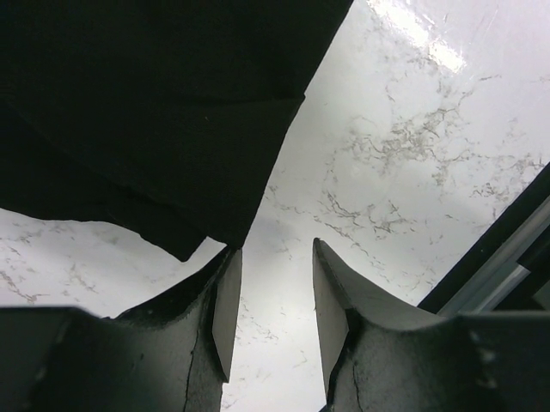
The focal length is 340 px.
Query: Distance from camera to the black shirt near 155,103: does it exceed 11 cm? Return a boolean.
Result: True
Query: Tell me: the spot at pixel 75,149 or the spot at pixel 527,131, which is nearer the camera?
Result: The spot at pixel 75,149.
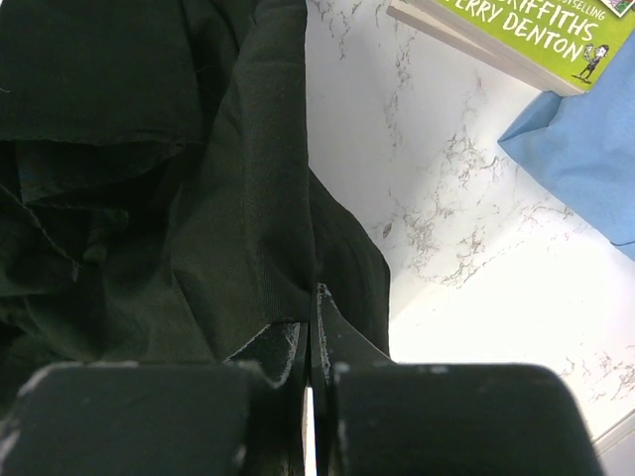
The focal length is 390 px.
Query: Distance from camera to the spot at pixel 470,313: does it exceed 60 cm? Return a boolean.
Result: False
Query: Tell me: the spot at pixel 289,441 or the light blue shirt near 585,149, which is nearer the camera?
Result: The spot at pixel 289,441.
